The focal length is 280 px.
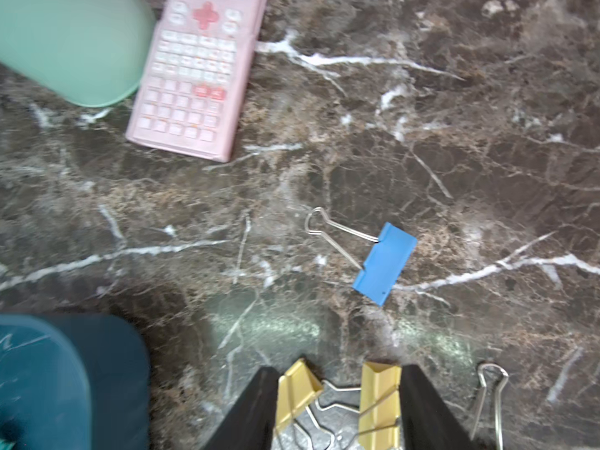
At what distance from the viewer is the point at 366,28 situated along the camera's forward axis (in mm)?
225

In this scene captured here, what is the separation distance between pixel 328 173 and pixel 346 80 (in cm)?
7.3

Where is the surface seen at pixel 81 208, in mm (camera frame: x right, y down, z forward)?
(-179, -13, 258)

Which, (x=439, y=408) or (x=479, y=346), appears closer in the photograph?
(x=439, y=408)

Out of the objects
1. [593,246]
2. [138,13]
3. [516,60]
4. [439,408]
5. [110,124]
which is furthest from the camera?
[110,124]

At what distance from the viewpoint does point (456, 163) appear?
0.202 m

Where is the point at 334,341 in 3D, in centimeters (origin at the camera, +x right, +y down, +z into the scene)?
(2.7, 8.1, 20.8)

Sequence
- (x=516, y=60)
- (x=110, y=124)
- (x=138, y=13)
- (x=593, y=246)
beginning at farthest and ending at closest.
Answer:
(x=110, y=124)
(x=138, y=13)
(x=516, y=60)
(x=593, y=246)

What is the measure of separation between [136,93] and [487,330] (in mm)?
334

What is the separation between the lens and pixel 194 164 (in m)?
0.243

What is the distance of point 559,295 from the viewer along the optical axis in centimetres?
17.9

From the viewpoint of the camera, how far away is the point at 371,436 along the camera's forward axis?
0.179 metres

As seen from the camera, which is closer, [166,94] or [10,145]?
[166,94]

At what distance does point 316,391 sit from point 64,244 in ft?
0.765

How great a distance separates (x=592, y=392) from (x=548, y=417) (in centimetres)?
3.5

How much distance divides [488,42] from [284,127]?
17.5 centimetres

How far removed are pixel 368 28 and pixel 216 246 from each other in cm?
20.7

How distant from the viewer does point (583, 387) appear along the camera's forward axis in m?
0.172

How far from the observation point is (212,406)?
22.1 cm

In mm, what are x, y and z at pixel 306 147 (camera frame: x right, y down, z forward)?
(7, -58, 226)

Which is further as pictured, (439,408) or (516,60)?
(516,60)

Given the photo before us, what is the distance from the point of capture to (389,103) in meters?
0.216

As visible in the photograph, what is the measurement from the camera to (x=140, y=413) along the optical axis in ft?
0.689
